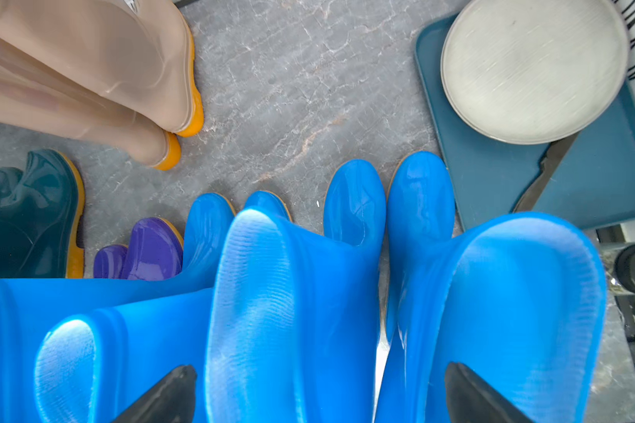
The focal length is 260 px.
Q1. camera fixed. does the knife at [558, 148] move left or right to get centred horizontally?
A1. left

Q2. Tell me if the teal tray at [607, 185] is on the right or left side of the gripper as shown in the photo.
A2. right

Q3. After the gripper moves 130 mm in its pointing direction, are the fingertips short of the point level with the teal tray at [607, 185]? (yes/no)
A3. yes

